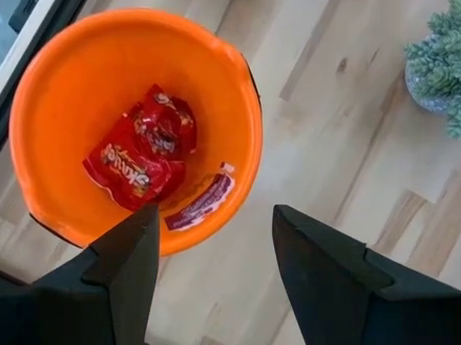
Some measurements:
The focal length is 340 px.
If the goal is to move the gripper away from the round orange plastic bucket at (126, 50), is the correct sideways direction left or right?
Right
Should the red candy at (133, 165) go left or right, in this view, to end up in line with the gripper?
Right
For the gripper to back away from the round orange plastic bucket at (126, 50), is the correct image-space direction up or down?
Down
